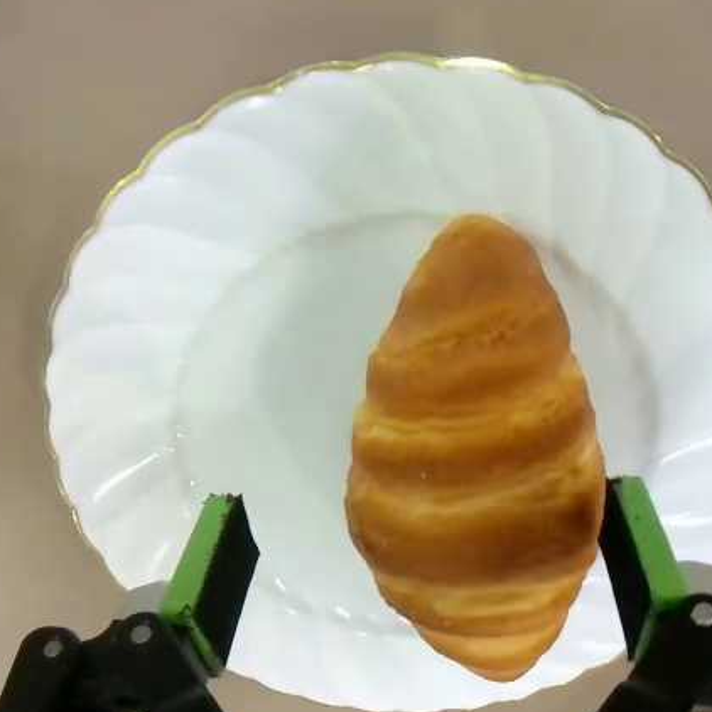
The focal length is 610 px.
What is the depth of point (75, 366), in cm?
15.9
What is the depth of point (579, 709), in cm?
23.9
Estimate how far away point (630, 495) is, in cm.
12.5
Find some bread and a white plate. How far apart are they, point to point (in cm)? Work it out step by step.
Bread: pixel (474, 442), depth ≈ 13.6 cm
White plate: pixel (203, 289), depth ≈ 15.5 cm
Gap across the image ≈ 7.9 cm
Depth gap = 15.5 - 13.6 = 1.9 cm
Total distance = sqrt(gap across the image^2 + depth gap^2) = sqrt(7.9^2 + 1.9^2) = 8.1 cm
